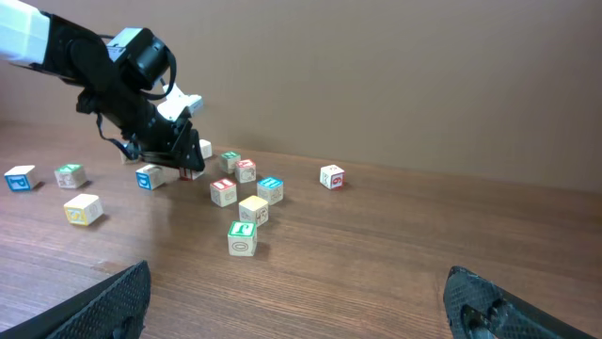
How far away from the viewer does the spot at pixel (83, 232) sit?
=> From the viewpoint of this photo, the spot at pixel (83, 232) is 39.6 centimeters away.
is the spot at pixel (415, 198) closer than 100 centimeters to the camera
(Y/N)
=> Y
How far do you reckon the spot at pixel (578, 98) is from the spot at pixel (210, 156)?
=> The spot at pixel (210, 156) lies at a distance from the spot at pixel (578, 98) of about 65.5 centimeters.
